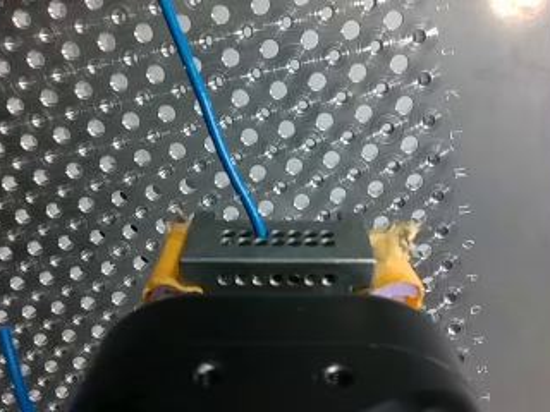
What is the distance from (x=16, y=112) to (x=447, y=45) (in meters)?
0.232

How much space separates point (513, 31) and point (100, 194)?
236 millimetres

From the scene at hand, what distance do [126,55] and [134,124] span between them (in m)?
0.035

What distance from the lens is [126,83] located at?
273mm

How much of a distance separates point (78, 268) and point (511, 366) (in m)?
0.275

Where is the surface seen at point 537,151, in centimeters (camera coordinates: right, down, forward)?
(14.3, -3.0, 28.4)

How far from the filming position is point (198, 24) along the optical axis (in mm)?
269

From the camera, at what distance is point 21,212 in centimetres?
30.2

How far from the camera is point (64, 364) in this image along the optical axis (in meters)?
0.330

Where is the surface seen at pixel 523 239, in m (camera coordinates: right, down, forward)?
(0.144, 0.020, 0.300)

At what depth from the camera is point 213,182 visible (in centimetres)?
28.5

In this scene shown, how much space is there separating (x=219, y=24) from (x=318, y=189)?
0.103m

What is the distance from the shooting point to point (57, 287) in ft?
1.028

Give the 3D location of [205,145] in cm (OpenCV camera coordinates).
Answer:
(-3.7, -3.3, 27.9)

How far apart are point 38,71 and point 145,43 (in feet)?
0.196

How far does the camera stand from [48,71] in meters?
0.275

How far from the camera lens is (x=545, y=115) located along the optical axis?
0.278 meters

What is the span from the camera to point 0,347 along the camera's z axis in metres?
0.329
